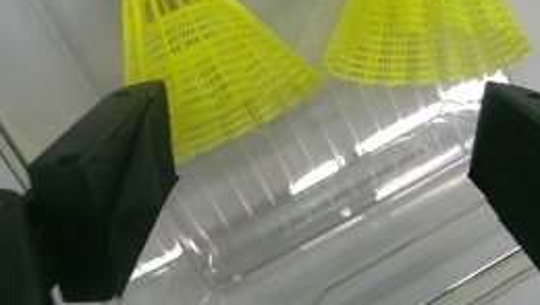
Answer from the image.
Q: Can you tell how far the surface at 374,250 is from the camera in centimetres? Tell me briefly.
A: In camera coordinates, the surface at 374,250 has a depth of 19.6 centimetres.
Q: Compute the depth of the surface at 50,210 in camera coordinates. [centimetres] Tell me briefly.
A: The estimated depth of the surface at 50,210 from the camera is 7.7 centimetres.
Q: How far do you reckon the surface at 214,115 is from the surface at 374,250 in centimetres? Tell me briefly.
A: The distance from the surface at 214,115 to the surface at 374,250 is 10.0 centimetres.
